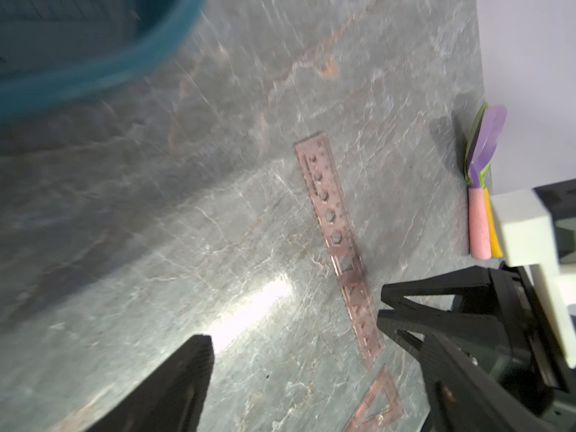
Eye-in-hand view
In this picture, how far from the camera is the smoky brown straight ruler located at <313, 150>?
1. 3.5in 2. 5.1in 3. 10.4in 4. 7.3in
4

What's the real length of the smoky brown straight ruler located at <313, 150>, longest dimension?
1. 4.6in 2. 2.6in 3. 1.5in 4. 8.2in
4

